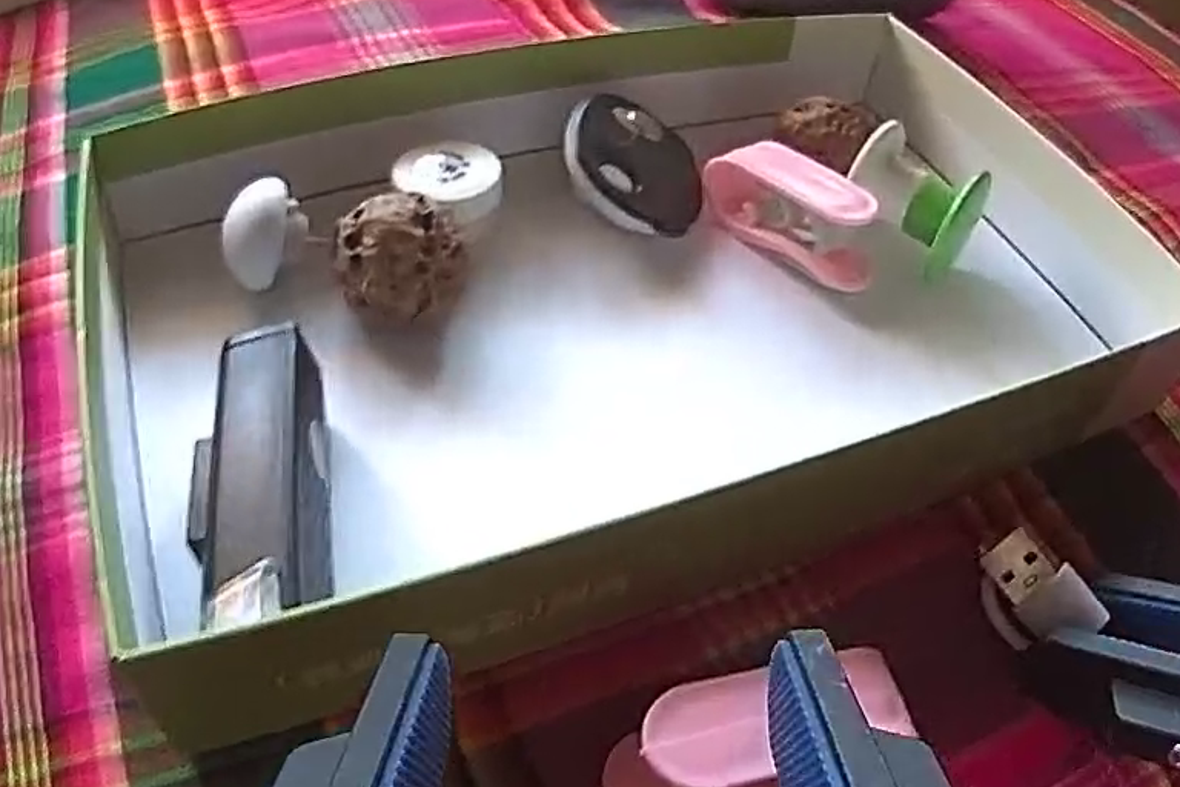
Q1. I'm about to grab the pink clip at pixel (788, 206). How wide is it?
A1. ~2.7 centimetres.

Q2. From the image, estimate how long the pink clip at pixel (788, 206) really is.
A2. ~4.6 centimetres.

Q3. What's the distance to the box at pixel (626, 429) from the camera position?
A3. ~20.0 centimetres.

